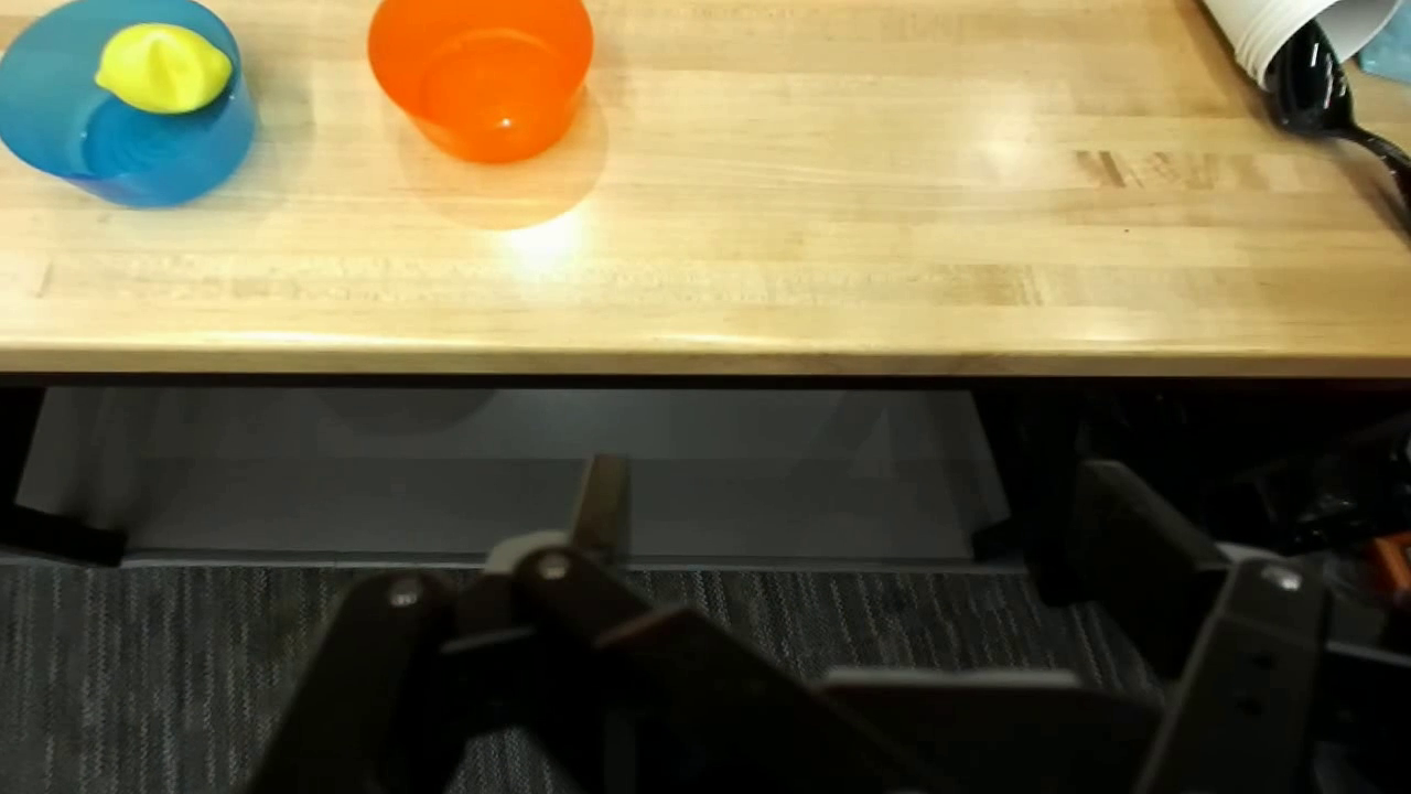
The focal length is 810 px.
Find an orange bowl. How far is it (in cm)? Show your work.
Pixel: (482, 62)
Endpoints: (378, 81), (583, 81)
Size in pixels = 583 - 378 = 205 px
Physical size ≈ 11.1 cm
Depth = focal length · physical size / size in pixels = 810 · 11.1 / 205 = 43.9 cm
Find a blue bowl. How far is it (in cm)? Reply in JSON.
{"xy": [71, 136], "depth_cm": 43.6}
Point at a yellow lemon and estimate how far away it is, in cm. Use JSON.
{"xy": [163, 70], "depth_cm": 42.4}
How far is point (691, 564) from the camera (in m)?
1.428
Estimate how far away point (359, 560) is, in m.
1.365
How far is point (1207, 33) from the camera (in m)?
0.539
